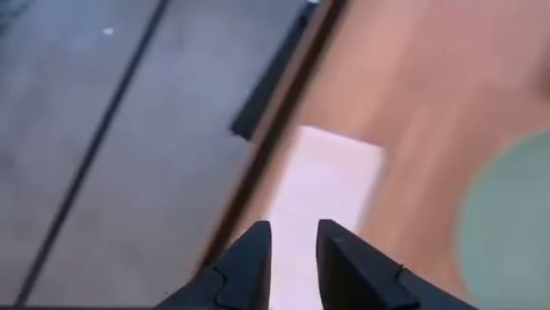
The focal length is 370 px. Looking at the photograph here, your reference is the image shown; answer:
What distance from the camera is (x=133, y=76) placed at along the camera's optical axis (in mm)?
1779

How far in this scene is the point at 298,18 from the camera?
0.999 meters

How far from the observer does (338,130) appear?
0.499 metres

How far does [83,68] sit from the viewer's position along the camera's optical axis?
6.314ft

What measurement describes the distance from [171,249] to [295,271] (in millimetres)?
1108

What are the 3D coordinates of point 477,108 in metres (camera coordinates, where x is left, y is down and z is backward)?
(-0.240, -0.054, -0.448)

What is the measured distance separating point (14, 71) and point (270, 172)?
2.294m

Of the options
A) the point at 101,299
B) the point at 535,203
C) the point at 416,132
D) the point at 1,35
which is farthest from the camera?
the point at 1,35

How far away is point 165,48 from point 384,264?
1.842 m

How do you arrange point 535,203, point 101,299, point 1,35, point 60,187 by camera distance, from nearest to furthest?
point 535,203, point 101,299, point 60,187, point 1,35

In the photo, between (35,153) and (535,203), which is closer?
(535,203)

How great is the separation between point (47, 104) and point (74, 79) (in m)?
0.213

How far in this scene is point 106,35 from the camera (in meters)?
1.933

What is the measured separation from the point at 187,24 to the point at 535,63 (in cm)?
157.7

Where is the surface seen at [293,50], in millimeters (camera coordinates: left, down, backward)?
(-46, -271, -982)

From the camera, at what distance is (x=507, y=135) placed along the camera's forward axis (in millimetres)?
429

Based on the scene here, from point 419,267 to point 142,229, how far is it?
132.7 centimetres

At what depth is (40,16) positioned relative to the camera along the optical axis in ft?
7.183

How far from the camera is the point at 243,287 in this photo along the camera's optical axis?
64 millimetres

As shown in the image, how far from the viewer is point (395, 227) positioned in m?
0.441

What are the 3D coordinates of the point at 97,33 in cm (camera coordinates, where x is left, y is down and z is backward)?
(95.2, -64.8, -196.4)

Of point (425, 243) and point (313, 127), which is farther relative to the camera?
point (313, 127)

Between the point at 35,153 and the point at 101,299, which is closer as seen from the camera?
the point at 101,299
